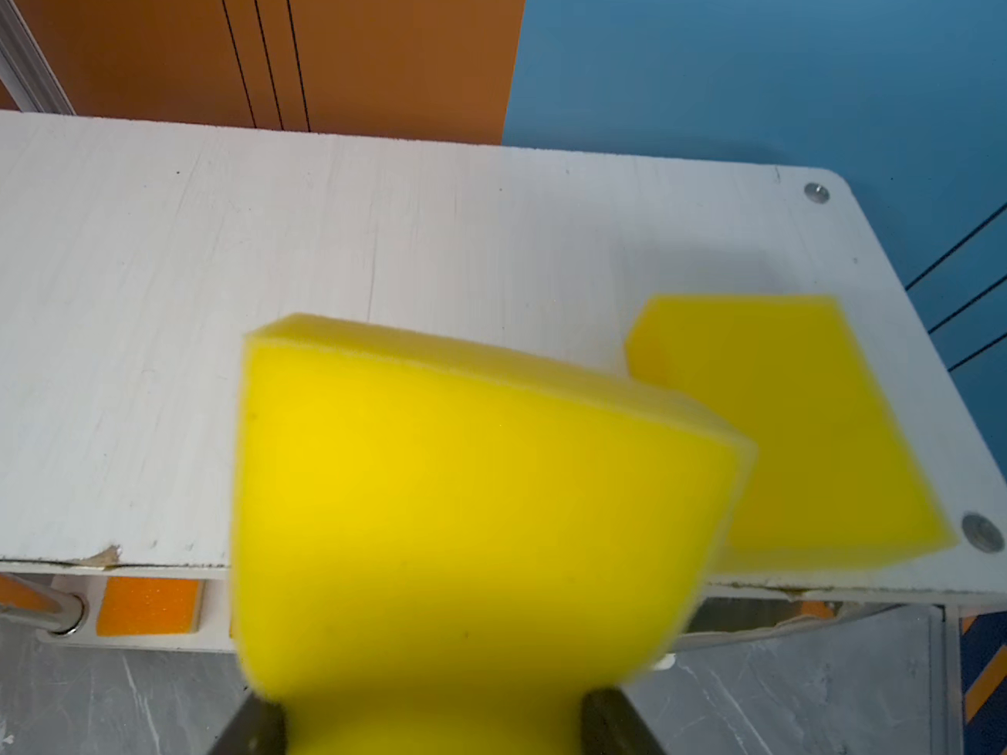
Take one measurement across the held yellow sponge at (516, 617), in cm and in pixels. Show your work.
Actual span ≈ 6.6 cm
Edge pixels: (231, 574), (671, 641)
Span in the image = √((671 - 231)² + (641 - 574)²) = 445 px
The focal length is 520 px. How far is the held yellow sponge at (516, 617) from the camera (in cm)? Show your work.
Depth = focal length × actual span / span in the image = 520 × 6.6 / 445 = 7.7 cm
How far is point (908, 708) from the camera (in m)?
0.470
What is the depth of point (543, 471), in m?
0.070
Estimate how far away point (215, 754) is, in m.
0.069
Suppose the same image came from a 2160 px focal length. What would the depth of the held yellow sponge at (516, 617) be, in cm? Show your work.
Depth = focal length × actual span / span in the image = 2160 × 6.6 / 445 = 32.0 cm
